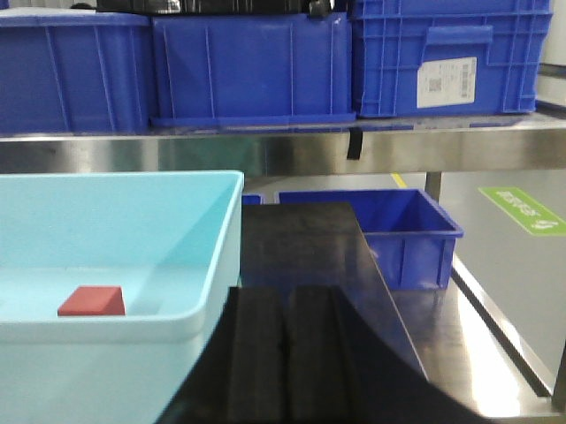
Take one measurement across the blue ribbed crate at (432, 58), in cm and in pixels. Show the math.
Actual size ≈ 30.6 cm
Endpoints: (354, 58), (539, 58)
Size in pixels = 539 - 354 = 185 px
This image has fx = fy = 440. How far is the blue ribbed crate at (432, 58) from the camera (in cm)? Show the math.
Depth = focal length * actual size / size in pixels = 440 * 30.6 / 185 = 72.8 cm
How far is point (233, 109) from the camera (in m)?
0.75
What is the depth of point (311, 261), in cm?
47.4
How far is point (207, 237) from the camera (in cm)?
44.4
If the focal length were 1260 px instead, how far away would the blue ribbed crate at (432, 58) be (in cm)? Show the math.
Depth = focal length * actual size / size in pixels = 1260 * 30.6 / 185 = 208.4 cm
